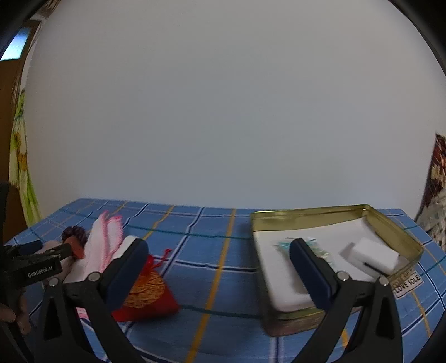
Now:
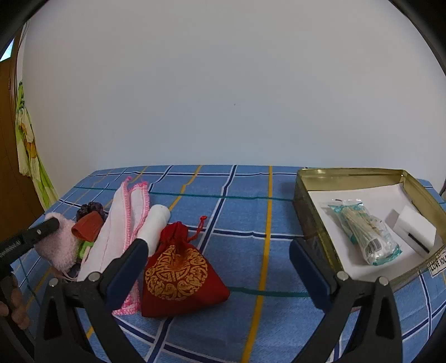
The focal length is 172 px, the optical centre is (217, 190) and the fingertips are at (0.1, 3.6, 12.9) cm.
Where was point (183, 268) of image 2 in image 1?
[144, 285]
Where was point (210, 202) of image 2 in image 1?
[175, 238]
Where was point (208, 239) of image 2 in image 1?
[169, 267]
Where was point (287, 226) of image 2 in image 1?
[238, 260]
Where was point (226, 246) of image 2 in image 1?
[183, 274]
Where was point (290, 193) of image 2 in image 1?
[247, 232]
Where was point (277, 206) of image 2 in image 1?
[233, 244]
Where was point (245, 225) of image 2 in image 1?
[202, 258]
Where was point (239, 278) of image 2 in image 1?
[190, 299]
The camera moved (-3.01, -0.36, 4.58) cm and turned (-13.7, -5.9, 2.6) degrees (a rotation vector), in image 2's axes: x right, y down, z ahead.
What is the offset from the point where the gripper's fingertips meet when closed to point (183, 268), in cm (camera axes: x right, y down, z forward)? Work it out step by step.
In image 1: (144, 285)
Lens distortion: too large to triangulate
Depth by eye ≈ 14.2 cm
Right of the camera ≈ -3.1 cm
Down from the camera ≈ 7.1 cm
From the fingertips = (right, down, depth) - fingertips = (-3.1, 7.1, 14.2) - (0.1, 3.6, 12.9) = (-3.2, 3.5, 1.3) cm
Between the fingers? no
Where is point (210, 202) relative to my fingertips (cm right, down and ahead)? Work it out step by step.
In image 1: (175, 238)
Lens distortion: too large to triangulate
Depth by eye ≈ 26.8 cm
Right of the camera ≈ -1.2 cm
Down from the camera ≈ 2.0 cm
From the fingertips = (right, down, depth) - fingertips = (-1.2, 2.0, 26.8) - (0.1, 3.6, 12.9) = (-1.3, -1.6, 13.9) cm
Between the fingers? no
